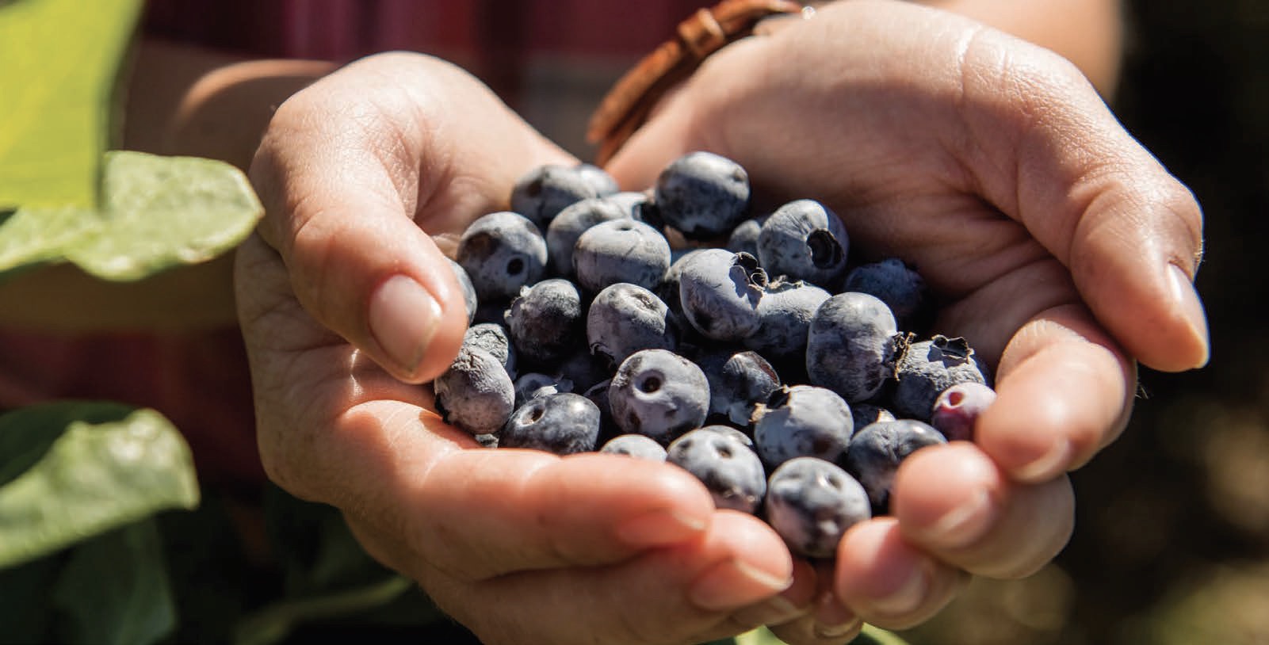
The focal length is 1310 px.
Depth estimate for the blueberry with white bloom at (804, 242), please.
0.239 m

Less than 0.078 m between the lens and the blueberry at (814, 505)? (yes/no)
No

Does the spot at pixel (33, 11) lie farther from the camera than the spot at pixel (323, 284)? (yes/no)
No

